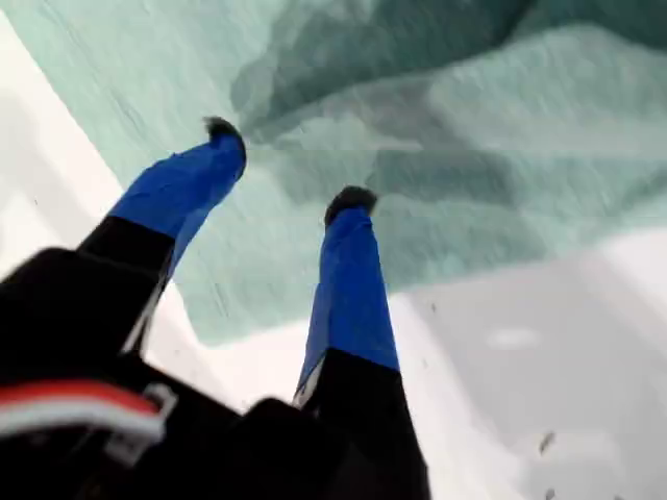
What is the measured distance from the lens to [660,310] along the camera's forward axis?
15.9 centimetres

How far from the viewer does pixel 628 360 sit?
0.569 ft

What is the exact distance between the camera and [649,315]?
160 millimetres
